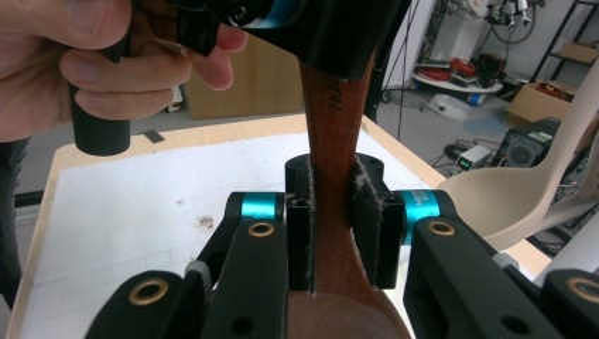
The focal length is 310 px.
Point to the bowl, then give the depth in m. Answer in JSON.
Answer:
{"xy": [486, 198], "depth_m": 0.228}

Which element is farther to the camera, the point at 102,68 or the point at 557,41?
the point at 557,41

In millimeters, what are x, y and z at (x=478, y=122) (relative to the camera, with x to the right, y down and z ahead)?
(1336, -349, 2293)

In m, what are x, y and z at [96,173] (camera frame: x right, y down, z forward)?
(-0.288, 0.006, 0.432)

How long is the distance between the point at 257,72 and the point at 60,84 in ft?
5.829

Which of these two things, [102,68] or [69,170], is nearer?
[102,68]

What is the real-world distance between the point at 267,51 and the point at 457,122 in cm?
146.9

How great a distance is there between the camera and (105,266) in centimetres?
31.5

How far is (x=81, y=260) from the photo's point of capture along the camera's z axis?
1.041 ft

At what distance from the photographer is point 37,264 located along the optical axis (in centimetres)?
30.9

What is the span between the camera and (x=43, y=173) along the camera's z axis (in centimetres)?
137.0

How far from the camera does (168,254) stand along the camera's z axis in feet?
1.095

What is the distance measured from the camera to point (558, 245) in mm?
1300

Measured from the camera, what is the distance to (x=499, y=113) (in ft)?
8.070

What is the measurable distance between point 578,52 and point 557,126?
4.151 feet

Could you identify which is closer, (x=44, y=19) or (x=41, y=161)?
(x=44, y=19)

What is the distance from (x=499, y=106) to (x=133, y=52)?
3.060m

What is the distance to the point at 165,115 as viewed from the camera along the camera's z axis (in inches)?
72.54
